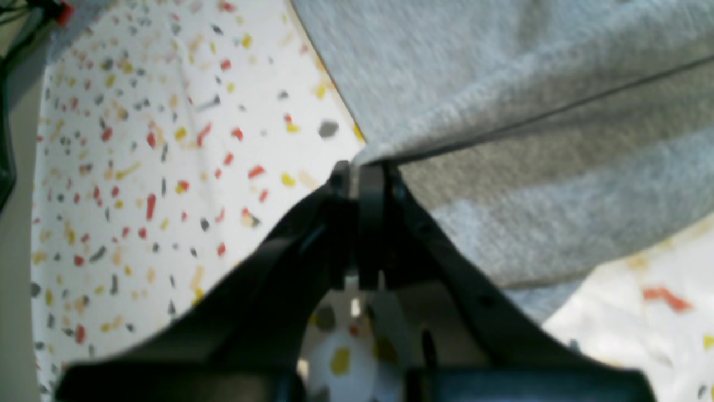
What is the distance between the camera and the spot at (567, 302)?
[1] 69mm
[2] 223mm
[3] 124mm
[3] 124mm

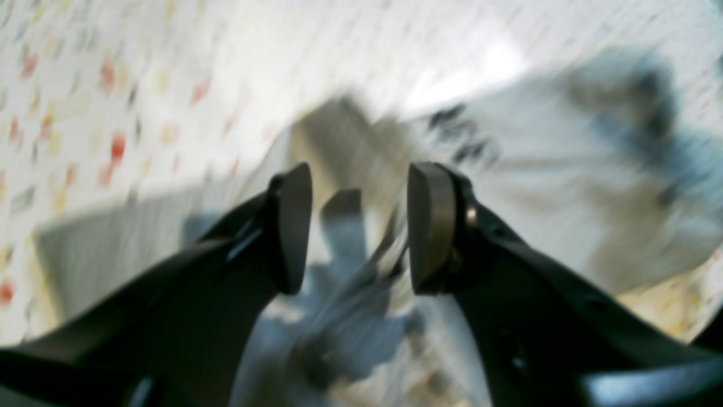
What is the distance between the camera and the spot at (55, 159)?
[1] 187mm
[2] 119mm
[1] 187mm

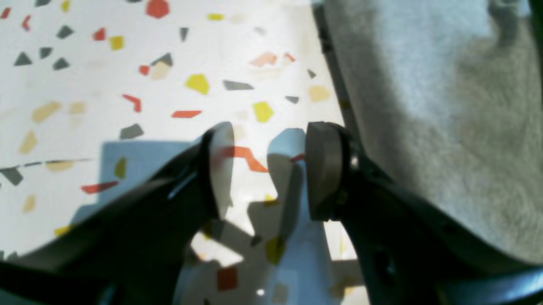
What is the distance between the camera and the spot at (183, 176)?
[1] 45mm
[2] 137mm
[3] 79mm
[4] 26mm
[3] 79mm

